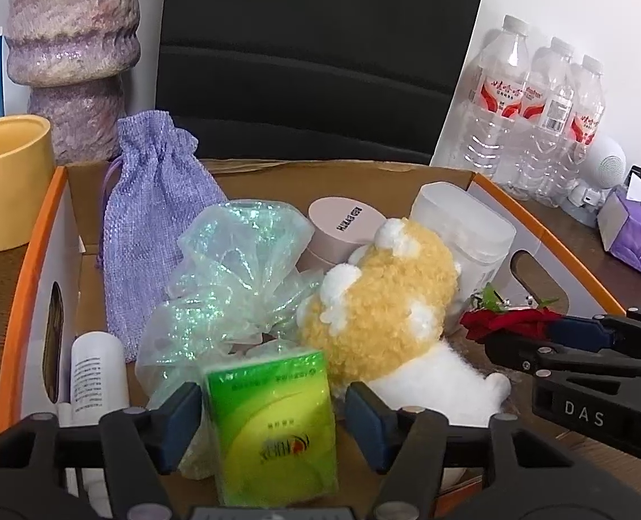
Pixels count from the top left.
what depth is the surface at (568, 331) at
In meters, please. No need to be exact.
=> 0.21 meters.
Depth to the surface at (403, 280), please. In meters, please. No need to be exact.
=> 0.19 meters.
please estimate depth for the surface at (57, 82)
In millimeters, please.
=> 289 millimeters.
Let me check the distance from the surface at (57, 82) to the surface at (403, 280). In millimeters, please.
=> 322 millimeters.
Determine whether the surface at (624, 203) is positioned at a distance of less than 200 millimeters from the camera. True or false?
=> False.
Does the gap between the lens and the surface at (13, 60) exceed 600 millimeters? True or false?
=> False.
